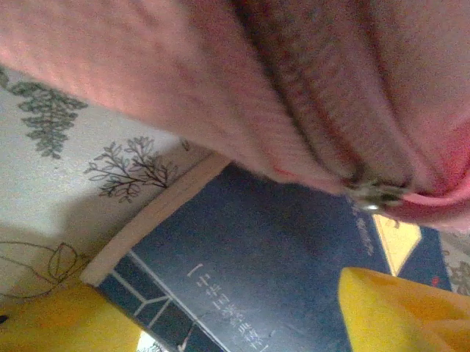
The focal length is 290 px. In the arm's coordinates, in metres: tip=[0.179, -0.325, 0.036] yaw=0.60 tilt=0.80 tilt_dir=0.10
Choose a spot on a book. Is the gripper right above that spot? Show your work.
Book: at (229, 264)
Spot straight below the gripper: (243, 280)
Offset right in the image ~ -0.002 m
Offset up in the image ~ 0.011 m
Image right, in the arm's axes = (cos(yaw), sin(yaw)) = (cos(0.60), sin(0.60)) = (0.825, 0.565)
Image up, in the arm's axes = (-sin(yaw), cos(yaw)) = (-0.565, 0.825)
Move = offset right * image right + offset up * image up = -0.002 * (0.825, 0.565) + 0.011 * (-0.565, 0.825) = (-0.008, 0.008) m
Target = tip + move = (0.179, -0.325) + (-0.008, 0.008) = (0.171, -0.317) m
Length of the move = sqrt((-0.008)**2 + 0.008**2) = 0.011 m
Lined up (within 0.02 m)? 0.011 < 0.02, so yes
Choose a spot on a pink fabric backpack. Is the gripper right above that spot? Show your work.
Pink fabric backpack: at (158, 64)
Spot straight below the gripper: (243, 280)
Offset right in the image ~ -0.004 m
Offset up in the image ~ 0.069 m
Image right, in the arm's axes = (cos(yaw), sin(yaw)) = (cos(0.60), sin(0.60)) = (0.825, 0.565)
Image up, in the arm's axes = (-sin(yaw), cos(yaw)) = (-0.565, 0.825)
Move = offset right * image right + offset up * image up = -0.004 * (0.825, 0.565) + 0.069 * (-0.565, 0.825) = (-0.042, 0.055) m
Target = tip + move = (0.179, -0.325) + (-0.042, 0.055) = (0.137, -0.270) m
Length of the move = sqrt((-0.042)**2 + 0.055**2) = 0.069 m
Lined up (within 0.02 m)? 0.069 >= 0.02, so no
